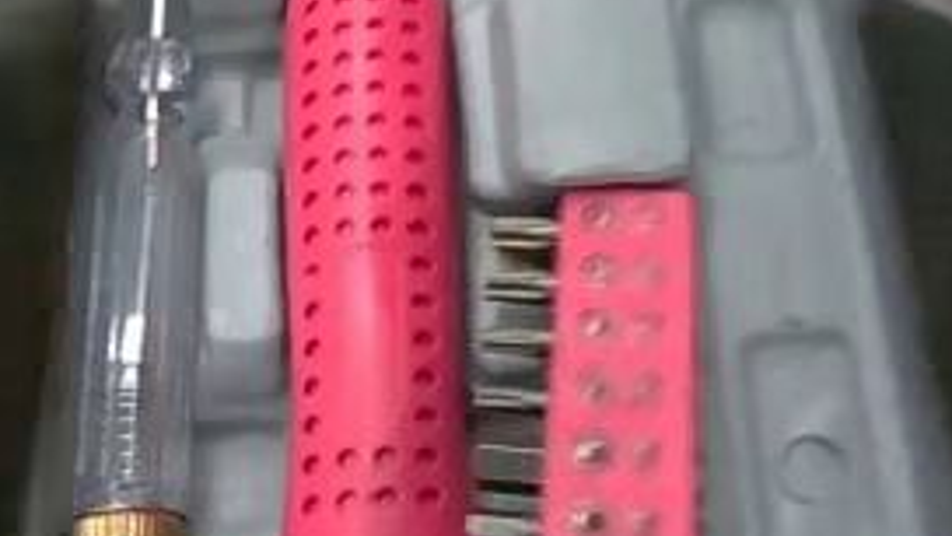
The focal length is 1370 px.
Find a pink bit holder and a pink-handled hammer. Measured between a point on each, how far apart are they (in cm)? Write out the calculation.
Pink bit holder: pixel (617, 383), depth: about 15.2 cm
Pink-handled hammer: pixel (358, 155), depth: about 16.6 cm
Difference across the image: about 3.8 cm
Depth difference = 16.6 - 15.2 = 1.4 cm
Straight-line distance = sqrt(difference across the image^2 + depth difference^2) = sqrt(3.8^2 + 1.4^2) = 4.0 cm
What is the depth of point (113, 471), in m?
0.15
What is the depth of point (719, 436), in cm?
16.3
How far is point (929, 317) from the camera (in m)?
0.09
